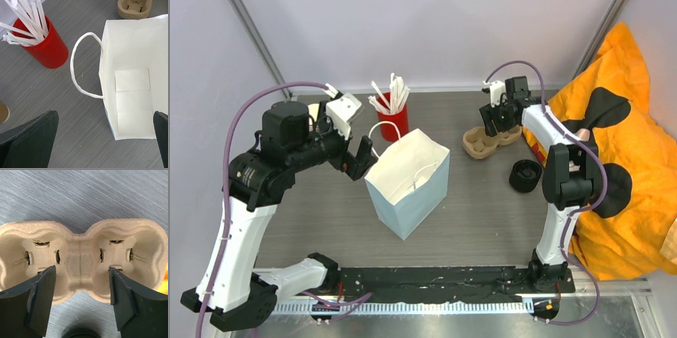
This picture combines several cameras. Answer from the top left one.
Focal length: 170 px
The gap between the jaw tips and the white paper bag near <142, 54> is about 30.6 cm.
